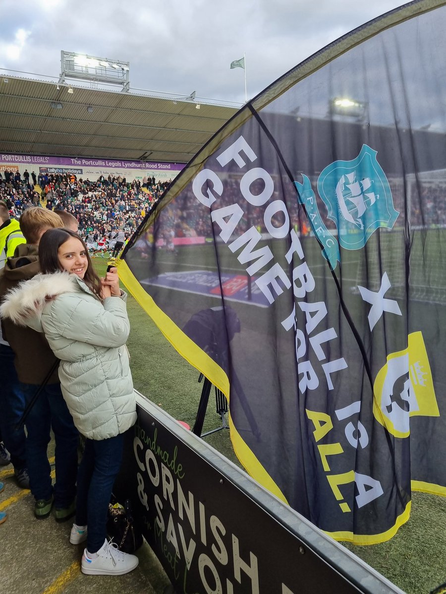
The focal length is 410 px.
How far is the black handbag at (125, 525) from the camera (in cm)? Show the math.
Edges: (112, 496), (132, 553)
Physical span ≈ 28.8 cm
Span in the image = √((132 − 112)² + (553 − 496)²) = 60 px
Depth = focal length × physical span / span in the image = 410 × 28.8 / 60 = 196.8 cm
